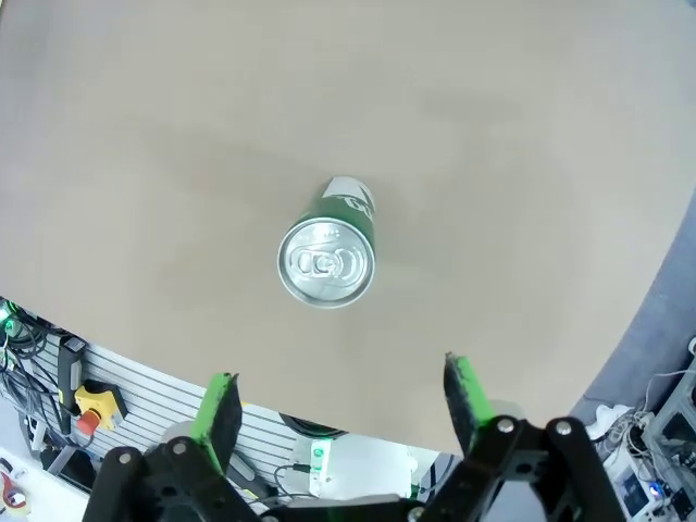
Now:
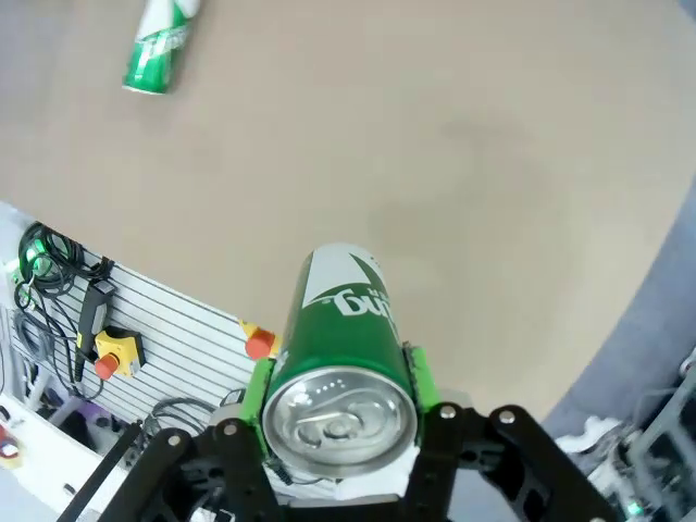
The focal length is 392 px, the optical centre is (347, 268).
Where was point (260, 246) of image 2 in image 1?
[203, 313]
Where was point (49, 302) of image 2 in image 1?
[26, 361]
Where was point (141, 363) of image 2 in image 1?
[124, 414]
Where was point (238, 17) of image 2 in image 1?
[141, 63]
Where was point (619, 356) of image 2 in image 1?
[624, 342]
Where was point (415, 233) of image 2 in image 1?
hidden
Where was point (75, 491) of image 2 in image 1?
out of view
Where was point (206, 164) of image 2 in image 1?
[133, 232]
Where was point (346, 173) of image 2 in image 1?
[280, 230]
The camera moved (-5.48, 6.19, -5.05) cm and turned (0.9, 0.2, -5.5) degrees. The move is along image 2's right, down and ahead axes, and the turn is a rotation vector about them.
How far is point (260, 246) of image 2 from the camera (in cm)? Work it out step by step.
In image 1: (203, 313)
Lens distortion: too large to triangulate
Depth by eye ≈ 42.6 cm
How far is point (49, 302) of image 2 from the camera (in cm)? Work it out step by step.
In image 1: (26, 361)
Lens distortion: too large to triangulate
Depth by eye ≈ 63.7 cm
